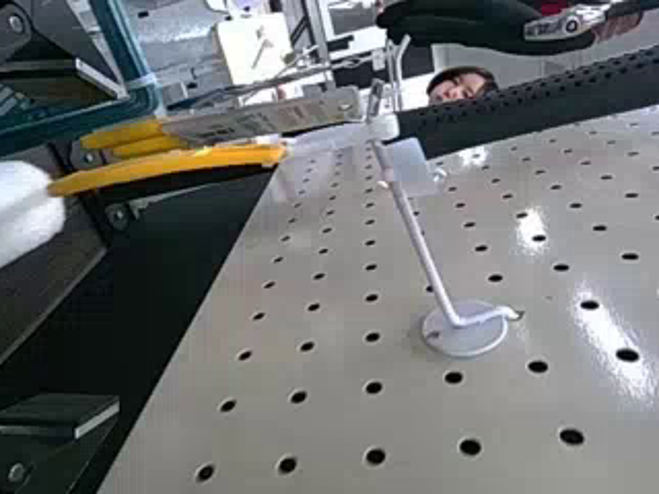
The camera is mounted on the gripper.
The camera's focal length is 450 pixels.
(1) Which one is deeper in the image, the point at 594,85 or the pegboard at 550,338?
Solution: The pegboard
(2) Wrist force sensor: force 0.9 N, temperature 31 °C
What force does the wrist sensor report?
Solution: The wrist sensor reports a force of 0.9 N.
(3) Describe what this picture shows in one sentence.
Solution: A tilted view of a pale board full of holes with a white hook on it, yellow-handled items near the hook, and a person's face partly visible in the background.
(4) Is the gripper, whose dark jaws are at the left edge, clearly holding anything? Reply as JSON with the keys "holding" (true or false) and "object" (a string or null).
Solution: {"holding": false, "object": null}
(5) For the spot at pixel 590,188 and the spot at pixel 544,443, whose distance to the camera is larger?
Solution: The spot at pixel 590,188
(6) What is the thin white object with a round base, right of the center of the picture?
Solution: It is a white hook attached to the board.
